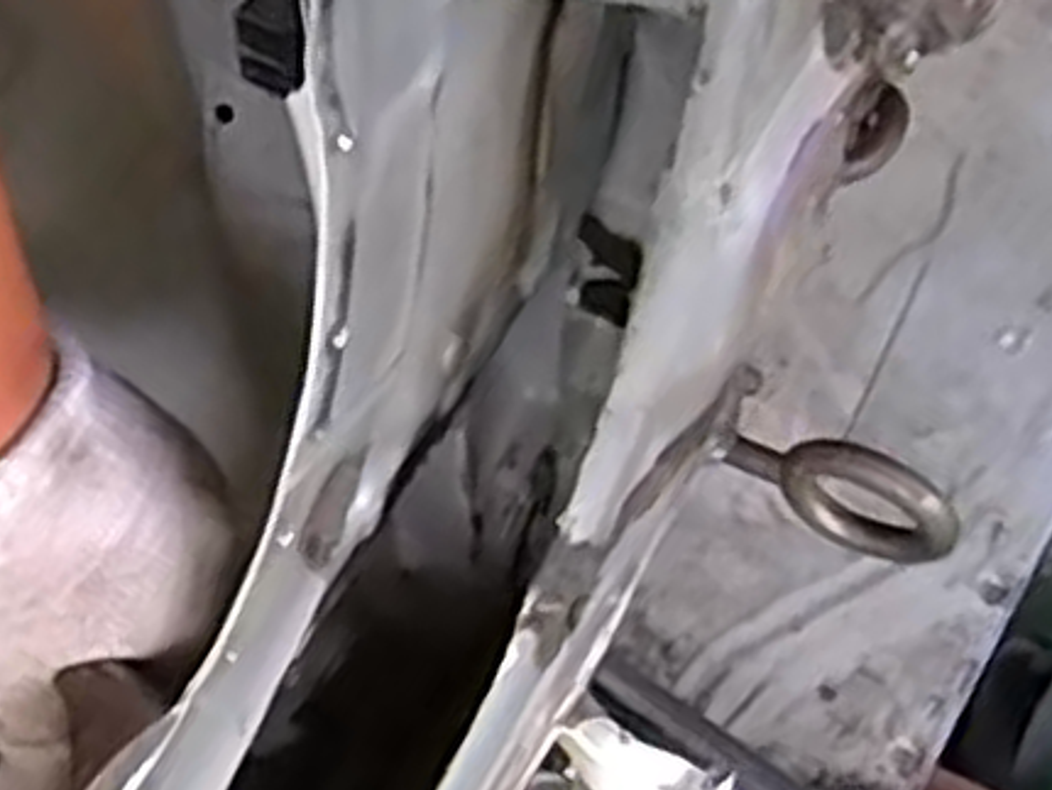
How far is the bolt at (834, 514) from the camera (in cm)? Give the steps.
Endpoints: (731, 441), (957, 542)
Actual size ≈ 9.5 cm
Size in the image = √((957 - 731)² + (542 - 441)²) = 248 px
Focal length ≈ 1590 px
Distance from the camera = focal length · actual size / size in the image = 1590 · 9.5 / 248 = 60.9 cm
